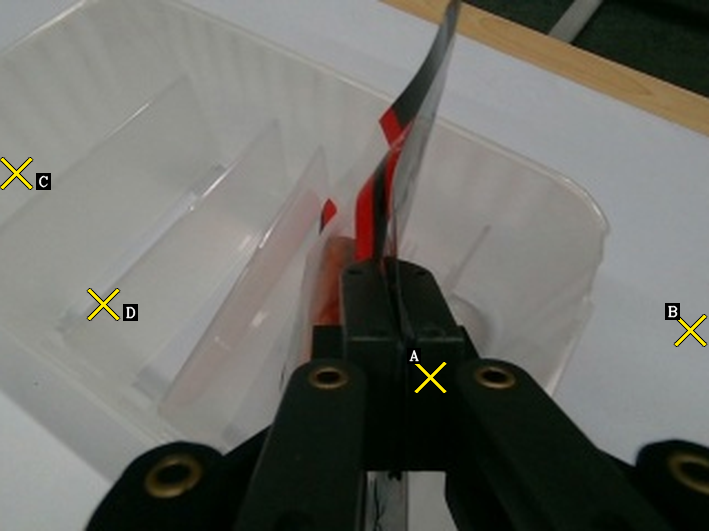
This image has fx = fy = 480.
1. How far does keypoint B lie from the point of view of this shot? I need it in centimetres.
24.2 cm
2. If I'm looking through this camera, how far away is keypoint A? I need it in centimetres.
7.9 cm
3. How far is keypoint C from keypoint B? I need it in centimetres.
32.8 cm
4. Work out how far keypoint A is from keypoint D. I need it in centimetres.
14.1 cm
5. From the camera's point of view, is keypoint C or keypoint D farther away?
keypoint C
